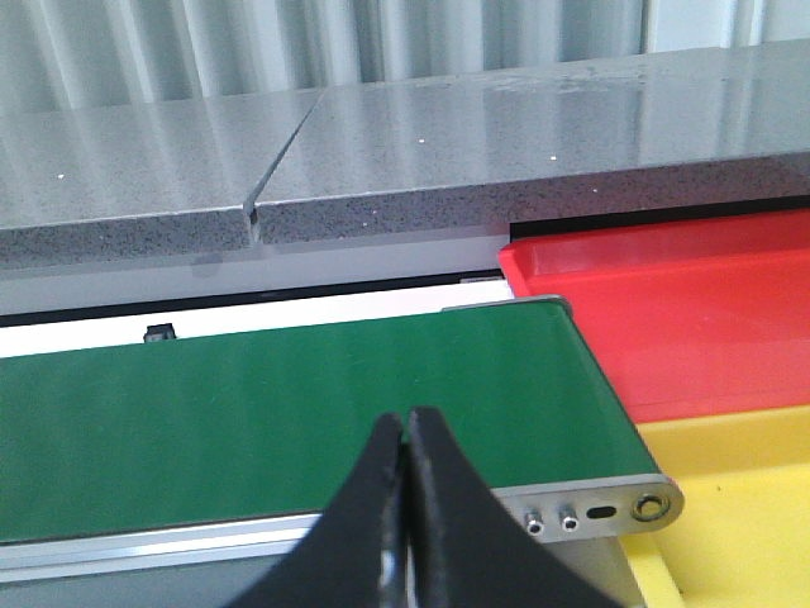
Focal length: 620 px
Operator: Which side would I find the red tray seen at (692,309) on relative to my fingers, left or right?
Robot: Right.
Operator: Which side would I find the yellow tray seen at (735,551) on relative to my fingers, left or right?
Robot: Right.
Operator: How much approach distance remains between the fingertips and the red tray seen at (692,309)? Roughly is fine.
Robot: ~35 centimetres.
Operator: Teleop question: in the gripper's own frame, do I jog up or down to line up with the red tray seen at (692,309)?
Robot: Down.
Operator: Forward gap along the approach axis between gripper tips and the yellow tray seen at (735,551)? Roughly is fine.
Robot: ~14 centimetres.
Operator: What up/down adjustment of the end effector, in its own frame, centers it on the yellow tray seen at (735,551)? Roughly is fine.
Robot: 15 centimetres down.
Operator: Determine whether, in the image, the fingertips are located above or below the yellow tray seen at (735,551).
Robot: Above.
